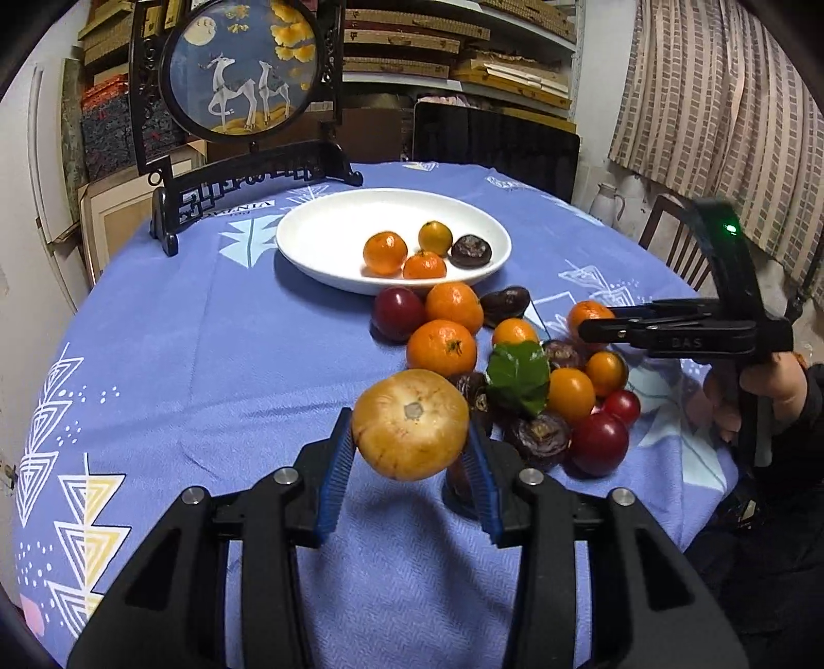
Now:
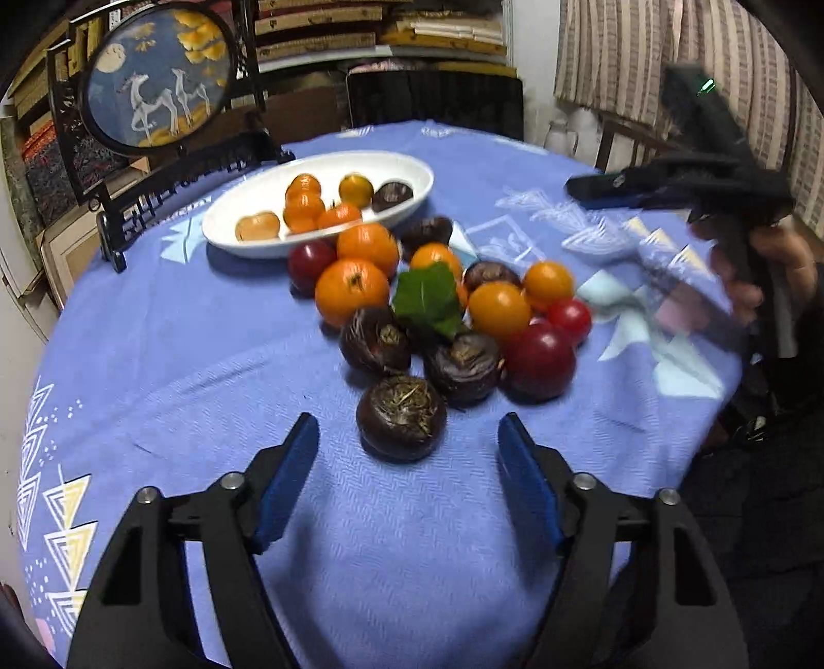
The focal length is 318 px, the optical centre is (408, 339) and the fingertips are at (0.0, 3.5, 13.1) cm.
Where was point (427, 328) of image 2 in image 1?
[515, 403]
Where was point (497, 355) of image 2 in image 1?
[567, 435]
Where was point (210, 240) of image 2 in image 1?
[284, 253]
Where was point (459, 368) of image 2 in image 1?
[537, 443]
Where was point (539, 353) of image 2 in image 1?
[603, 440]
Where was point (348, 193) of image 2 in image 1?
[429, 239]
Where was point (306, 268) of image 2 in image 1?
[395, 316]
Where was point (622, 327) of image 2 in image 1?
[660, 418]
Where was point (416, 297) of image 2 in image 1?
[510, 373]
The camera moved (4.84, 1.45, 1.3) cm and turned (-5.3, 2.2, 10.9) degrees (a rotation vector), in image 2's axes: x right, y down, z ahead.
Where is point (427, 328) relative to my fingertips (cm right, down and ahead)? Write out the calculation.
Match in image 1: (515, 403)
Lens distortion: too large to triangulate
Estimated depth ≈ 15.9 cm
Right of the camera = (x − centre x) × depth / focal length = (427 − 408) × 15.9 / 318 = 1.0 cm
Down from the camera = (y − centre y) × depth / focal length = (328 − 339) × 15.9 / 318 = -0.6 cm
Offset = (right, down, depth) − fingertips = (1.0, -0.6, 15.9) − (0.0, 3.5, 13.1) = (1.0, -4.1, 2.8) cm
Is that point where the fingertips would close? no
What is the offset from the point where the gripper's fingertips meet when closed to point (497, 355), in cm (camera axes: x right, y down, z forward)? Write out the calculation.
Match in image 1: (567, 435)
Lens distortion: too large to triangulate
Estimated depth ≈ 15.4 cm
Right of the camera = (x − centre x) × depth / focal length = (497 − 408) × 15.4 / 318 = 4.3 cm
Down from the camera = (y − centre y) × depth / focal length = (355 − 339) × 15.4 / 318 = 0.8 cm
Offset = (right, down, depth) − fingertips = (4.3, 0.8, 15.4) − (0.0, 3.5, 13.1) = (4.3, -2.7, 2.3) cm
Is that point where the fingertips would close? no
